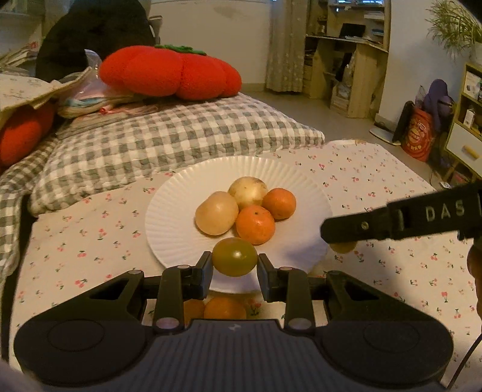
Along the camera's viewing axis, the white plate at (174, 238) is 22.8 centimetres out.
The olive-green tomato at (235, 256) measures 3.0 centimetres across.
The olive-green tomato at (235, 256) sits 14.0 centimetres from the camera.
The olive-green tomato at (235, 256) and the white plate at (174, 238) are 10.9 centimetres apart.
